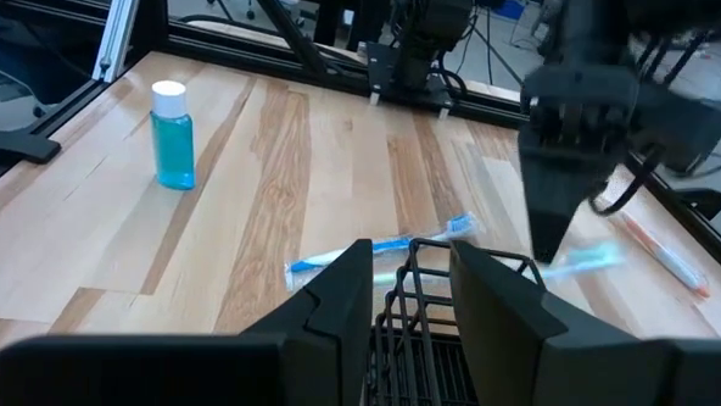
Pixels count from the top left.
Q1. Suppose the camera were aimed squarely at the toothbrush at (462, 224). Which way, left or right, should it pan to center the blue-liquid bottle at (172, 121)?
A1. Left

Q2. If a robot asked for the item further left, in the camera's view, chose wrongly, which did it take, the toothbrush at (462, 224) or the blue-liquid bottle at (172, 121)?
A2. The toothbrush

